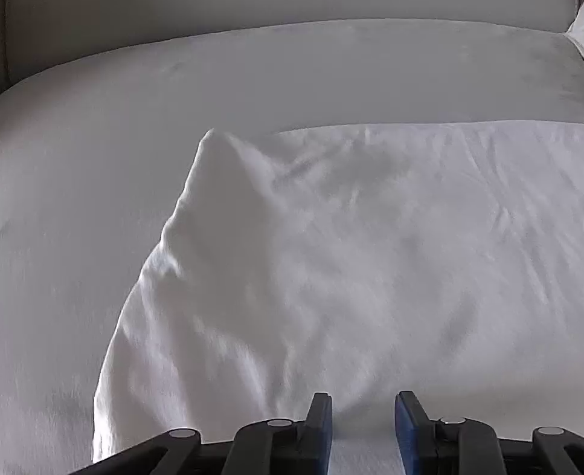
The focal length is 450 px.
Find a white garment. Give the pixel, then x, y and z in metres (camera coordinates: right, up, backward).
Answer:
(421, 257), at (0.067, -0.010, -0.226)

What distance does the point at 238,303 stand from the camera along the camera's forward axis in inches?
8.40

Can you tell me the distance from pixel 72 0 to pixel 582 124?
67.2 centimetres

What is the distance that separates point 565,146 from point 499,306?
18.7 centimetres

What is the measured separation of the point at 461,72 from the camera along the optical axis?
0.389 m

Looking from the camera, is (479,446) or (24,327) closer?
(479,446)

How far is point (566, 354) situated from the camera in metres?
0.168

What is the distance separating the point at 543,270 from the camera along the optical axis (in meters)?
0.208

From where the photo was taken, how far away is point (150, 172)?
1.046 ft

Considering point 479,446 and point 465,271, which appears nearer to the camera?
point 479,446

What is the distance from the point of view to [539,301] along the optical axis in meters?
0.192

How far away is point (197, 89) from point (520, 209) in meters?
0.305

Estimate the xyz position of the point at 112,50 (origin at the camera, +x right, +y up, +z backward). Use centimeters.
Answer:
(-25.3, 25.8, -54.5)

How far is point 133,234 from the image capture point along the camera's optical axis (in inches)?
10.65

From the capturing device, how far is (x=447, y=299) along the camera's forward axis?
0.202 metres

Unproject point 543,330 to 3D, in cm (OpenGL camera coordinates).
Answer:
(11.4, -4.1, -17.9)

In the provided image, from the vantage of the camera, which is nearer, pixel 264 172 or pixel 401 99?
pixel 264 172

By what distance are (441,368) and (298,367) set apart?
61 millimetres

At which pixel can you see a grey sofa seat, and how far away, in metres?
(11, 232), 0.302 metres
